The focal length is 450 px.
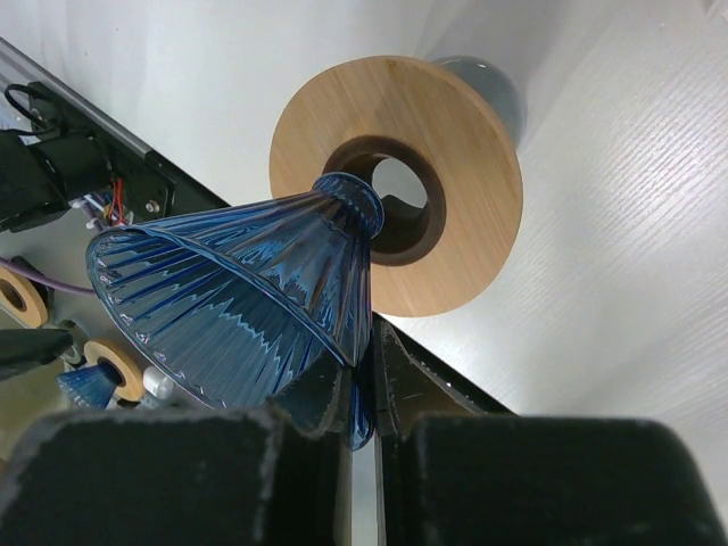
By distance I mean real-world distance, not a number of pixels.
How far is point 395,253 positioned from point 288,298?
11.3cm

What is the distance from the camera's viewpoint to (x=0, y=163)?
381 millimetres

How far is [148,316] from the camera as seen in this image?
155 millimetres

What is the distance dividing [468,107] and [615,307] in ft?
0.757

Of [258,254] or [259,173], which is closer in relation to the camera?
[258,254]

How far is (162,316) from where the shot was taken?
6.21 inches

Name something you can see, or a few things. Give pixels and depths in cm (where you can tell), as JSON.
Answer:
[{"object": "grey cup", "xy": [495, 92], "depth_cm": 28.5}, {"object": "wooden ring", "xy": [455, 171]}]

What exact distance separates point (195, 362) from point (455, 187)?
121 mm

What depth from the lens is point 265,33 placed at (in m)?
0.335

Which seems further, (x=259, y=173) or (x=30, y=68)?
(x=30, y=68)

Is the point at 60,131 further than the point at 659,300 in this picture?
Yes

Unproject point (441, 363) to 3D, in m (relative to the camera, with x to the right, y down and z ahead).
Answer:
(0.070, 0.084, 0.429)

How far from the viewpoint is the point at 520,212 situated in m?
0.176

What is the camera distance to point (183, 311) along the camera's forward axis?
162 millimetres

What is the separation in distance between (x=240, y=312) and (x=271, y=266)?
0.234 feet

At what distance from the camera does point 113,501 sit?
3.0 centimetres

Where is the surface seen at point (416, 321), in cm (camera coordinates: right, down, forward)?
(4.4, 4.2, 41.5)

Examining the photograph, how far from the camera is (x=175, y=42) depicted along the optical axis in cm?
37.5
